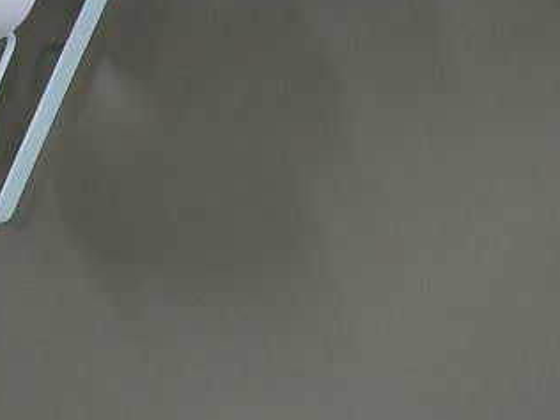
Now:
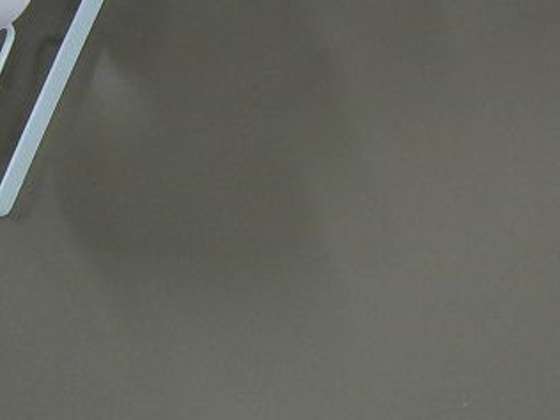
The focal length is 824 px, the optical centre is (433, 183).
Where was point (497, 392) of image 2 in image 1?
[496, 398]
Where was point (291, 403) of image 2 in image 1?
[291, 409]
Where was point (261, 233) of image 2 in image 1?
[261, 239]
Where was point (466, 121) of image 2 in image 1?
[466, 127]
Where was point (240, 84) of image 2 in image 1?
[240, 90]
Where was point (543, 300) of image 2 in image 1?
[542, 306]
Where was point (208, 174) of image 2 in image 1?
[208, 180]
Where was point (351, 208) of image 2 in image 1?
[351, 214]
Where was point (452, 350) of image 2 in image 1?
[452, 355]
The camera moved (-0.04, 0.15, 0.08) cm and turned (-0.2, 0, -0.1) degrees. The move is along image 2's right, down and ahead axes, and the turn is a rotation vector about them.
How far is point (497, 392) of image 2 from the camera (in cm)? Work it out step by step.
Match in image 1: (496, 398)
Lens distortion: small
Without the rotation = (496, 398) rotated by (0.2, 0, 0.1) degrees = (496, 395)
Shift in y = 395 - 392 = 3 px, too small to triangulate
Estimated depth: about 35.6 cm
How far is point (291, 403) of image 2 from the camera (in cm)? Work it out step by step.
Match in image 1: (291, 409)
Lens distortion: small
Without the rotation = (291, 409) rotated by (0.2, 0, 0.1) degrees = (291, 406)
Shift in y = 406 - 403 = 3 px, too small to triangulate
Estimated depth: about 36.7 cm
